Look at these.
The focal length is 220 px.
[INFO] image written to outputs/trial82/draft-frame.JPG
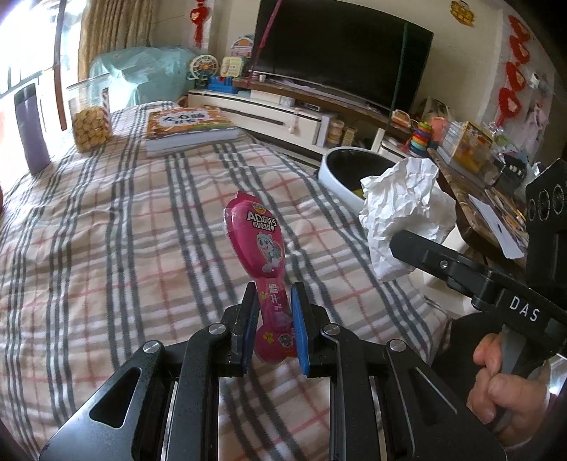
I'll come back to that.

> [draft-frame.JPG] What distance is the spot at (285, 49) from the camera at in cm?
Close to 114.2 centimetres.
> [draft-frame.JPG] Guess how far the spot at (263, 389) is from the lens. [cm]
About 11.9 centimetres.
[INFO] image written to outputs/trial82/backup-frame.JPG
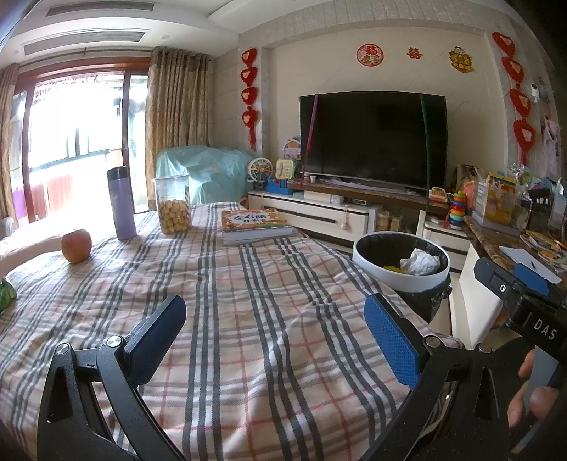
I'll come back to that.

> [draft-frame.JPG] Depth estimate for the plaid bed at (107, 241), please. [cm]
The plaid bed at (107, 241) sits about 17.2 centimetres away.
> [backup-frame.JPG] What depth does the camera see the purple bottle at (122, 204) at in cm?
47.6 centimetres from the camera.
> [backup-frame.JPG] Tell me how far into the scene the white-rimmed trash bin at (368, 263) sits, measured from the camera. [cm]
Maybe 32.8 centimetres.
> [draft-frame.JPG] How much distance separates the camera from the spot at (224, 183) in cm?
I'd estimate 25.1 centimetres.
